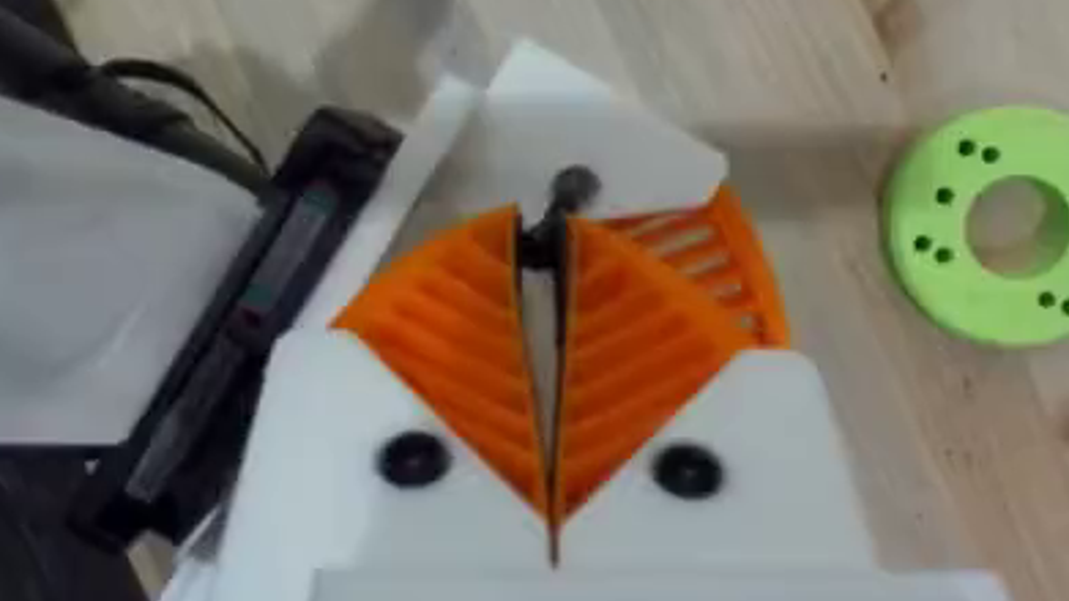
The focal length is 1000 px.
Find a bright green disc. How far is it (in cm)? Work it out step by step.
Position in the image: (999, 143)
Edge pixels: (1014, 107), (1014, 345)
Span in the image = 345 - 107 = 238 px
Real span ~ 8.7 cm
Depth = focal length * real span / span in the image = 1000 * 8.7 / 238 = 36.6 cm
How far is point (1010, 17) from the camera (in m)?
0.377
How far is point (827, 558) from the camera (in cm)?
11.0
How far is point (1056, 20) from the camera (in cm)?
37.7
